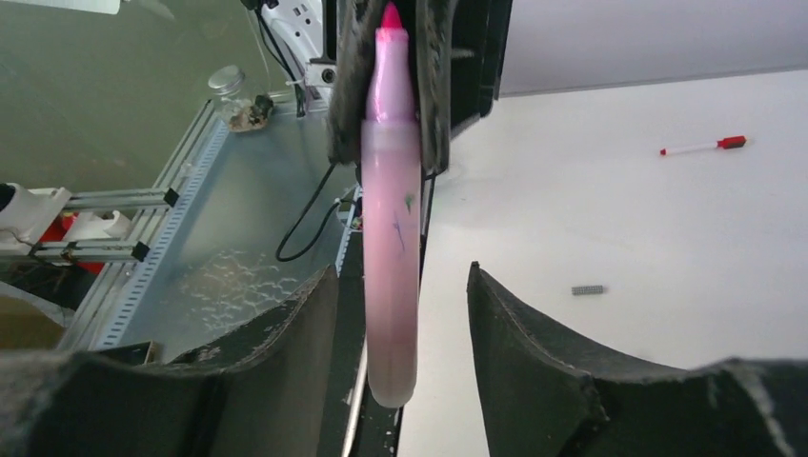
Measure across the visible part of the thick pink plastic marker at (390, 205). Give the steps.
Actual span ~ 1.4 cm
Opposite edges: (363, 205), (419, 205)
Span in pixels = 419 - 363 = 56 px
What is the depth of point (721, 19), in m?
0.639
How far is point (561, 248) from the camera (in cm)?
54.8
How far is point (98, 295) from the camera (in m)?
0.698
